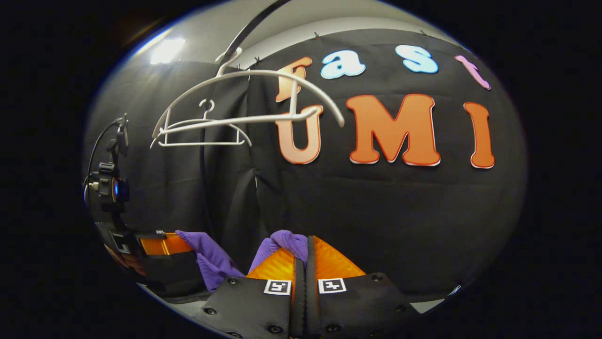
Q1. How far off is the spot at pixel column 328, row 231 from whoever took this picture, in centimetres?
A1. 67 centimetres

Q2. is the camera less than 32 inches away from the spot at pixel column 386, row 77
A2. Yes

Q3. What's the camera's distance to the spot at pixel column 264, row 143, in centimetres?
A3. 95 centimetres

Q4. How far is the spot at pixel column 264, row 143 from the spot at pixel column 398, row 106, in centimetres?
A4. 80 centimetres

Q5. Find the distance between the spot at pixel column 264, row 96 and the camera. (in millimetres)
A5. 891 millimetres

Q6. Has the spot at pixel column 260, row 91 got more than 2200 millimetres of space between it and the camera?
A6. No

